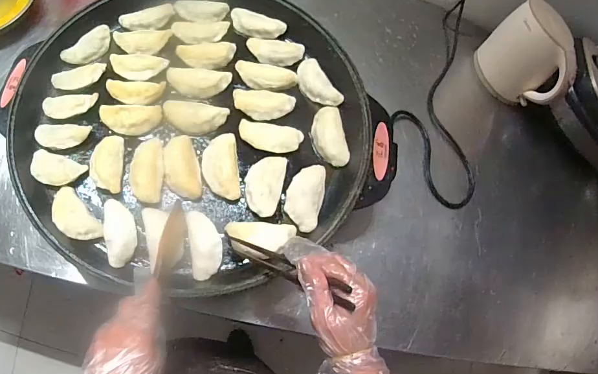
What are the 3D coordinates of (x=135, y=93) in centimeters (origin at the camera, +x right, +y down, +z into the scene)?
(-24.4, -15.0, 56.8)

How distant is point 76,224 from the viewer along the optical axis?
47.8 cm

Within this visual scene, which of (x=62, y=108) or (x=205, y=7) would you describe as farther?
(x=205, y=7)

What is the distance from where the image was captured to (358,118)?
1.990 feet

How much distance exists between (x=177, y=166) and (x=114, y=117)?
0.125 metres

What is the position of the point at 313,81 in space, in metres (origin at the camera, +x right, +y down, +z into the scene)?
(0.030, -0.172, 0.642)

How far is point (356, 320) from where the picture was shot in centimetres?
37.3

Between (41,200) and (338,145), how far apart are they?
450 millimetres

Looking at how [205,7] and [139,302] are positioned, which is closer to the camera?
[139,302]

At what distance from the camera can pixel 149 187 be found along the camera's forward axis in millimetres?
523

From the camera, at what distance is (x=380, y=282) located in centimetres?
64.8

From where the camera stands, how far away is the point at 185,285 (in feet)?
1.609

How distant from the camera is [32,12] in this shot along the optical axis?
640mm

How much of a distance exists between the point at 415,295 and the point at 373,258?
3.96 inches

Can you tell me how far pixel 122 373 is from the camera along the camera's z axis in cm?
29.8

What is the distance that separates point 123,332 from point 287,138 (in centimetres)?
37.1

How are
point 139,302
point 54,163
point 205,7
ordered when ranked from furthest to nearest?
point 205,7
point 54,163
point 139,302

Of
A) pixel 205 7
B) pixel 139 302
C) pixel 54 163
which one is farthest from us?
pixel 205 7

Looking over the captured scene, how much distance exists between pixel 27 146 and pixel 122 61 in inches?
8.13

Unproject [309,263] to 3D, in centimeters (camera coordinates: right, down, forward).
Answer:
(1.2, 7.4, 38.6)

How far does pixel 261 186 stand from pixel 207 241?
0.115 metres

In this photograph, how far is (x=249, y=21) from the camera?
65.6 cm
